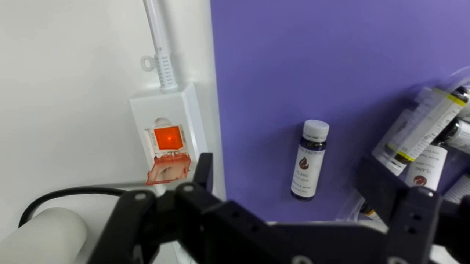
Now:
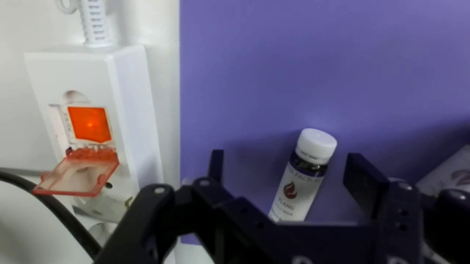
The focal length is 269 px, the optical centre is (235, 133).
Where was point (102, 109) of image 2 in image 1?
[177, 127]
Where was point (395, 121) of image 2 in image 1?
[365, 105]
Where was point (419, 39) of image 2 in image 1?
[368, 52]
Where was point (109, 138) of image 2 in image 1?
[182, 146]
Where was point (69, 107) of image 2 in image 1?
[154, 130]
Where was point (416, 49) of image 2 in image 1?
[368, 58]
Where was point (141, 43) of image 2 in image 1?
[190, 81]
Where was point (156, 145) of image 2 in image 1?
[206, 148]
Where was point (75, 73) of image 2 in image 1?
[162, 107]
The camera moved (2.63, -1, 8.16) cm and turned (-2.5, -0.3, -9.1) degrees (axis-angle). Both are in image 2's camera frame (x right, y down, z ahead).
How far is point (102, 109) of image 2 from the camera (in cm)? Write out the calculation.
Match in image 1: (177, 127)
Lens distortion: small
With the camera's turn undone = (177, 127) rotated by (2.5, 0.3, 9.1) degrees = (181, 106)
Parallax in x = 181 − 102 = 79 px
Pixels from centre = 181 − 235 = -54 px
Depth = (focal length × move right − pixels from centre × move ahead) / parallax = (269 × 2.63 − (-54) × 8.16) / 79 = (707.47 − (-440.64)) / 79 = 1148.11 / 79 = 14.5 cm
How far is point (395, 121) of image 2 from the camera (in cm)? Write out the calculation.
Match in image 1: (365, 105)
Lens distortion: small
With the camera's turn undone = (365, 105) rotated by (2.5, 0.3, 9.1) degrees = (371, 114)
Parallax in x = 371 − 395 = -24 px
Pixels from centre = 371 − 235 = 136 px
Depth = (focal length × move right − pixels from centre × move ahead) / parallax = (269 × 2.63 − 136 × 8.16) / (-24) = (707.47 − 1109.76) / (-24) = -402.29 / (-24) = 16.8 cm
